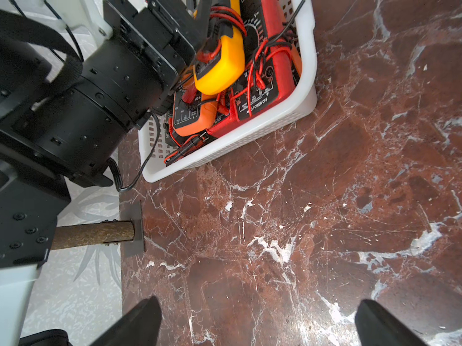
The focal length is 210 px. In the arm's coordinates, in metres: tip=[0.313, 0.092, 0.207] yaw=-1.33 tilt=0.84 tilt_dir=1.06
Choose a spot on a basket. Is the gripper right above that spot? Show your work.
Basket: at (299, 103)
Going straight down, the gripper lands at: (364, 243)
Error right in the picture ≈ -0.029 m
Error up in the picture ≈ 0.132 m
Picture right, in the arm's axes = (cos(yaw), sin(yaw)) = (cos(-1.33), sin(-1.33)) = (0.238, -0.971)
Picture up, in the arm's axes = (-sin(yaw), cos(yaw)) = (0.971, 0.238)
Move = error right * picture right + error up * picture up = -0.029 * (0.238, -0.971) + 0.132 * (0.971, 0.238) = (0.121, 0.060) m
Target = tip + move = (0.313, 0.092) + (0.121, 0.060) = (0.434, 0.152) m
Distance to move = sqrt(0.121^2 + 0.060^2) = 0.135 m
Lined up (within 0.02 m)? 0.135 >= 0.02, so no
